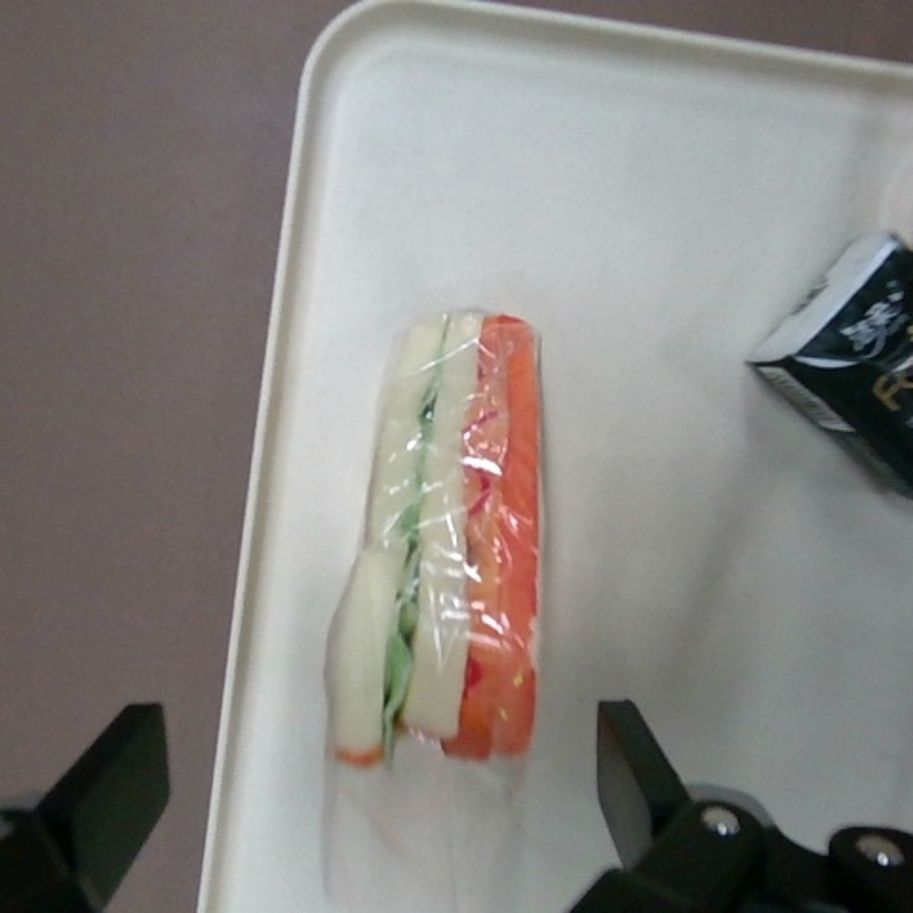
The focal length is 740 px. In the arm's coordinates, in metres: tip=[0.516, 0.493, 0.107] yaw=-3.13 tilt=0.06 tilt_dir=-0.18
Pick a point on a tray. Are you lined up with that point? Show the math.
Tray: at (643, 191)
Spot straight below the gripper: (409, 634)
Error right in the image ≈ 0.077 m
Error up in the image ≈ 0.129 m
Image right, in the arm's axes = (cos(yaw), sin(yaw)) = (cos(-3.13), sin(-3.13)) = (-1.000, -0.012)
Image up, in the arm's axes = (-sin(yaw), cos(yaw)) = (0.012, -1.000)
Move = error right × image right + error up × image up = 0.077 × (-1.000, -0.012) + 0.129 × (0.012, -1.000) = (-0.075, -0.130) m
Goal = tip + move = (0.516, 0.493) + (-0.075, -0.130) = (0.441, 0.363) m
Length of the move = √((-0.075)² + (-0.130)²) = 0.150 m
Lined up (within 0.02 m)? 0.150 ≥ 0.02, so no
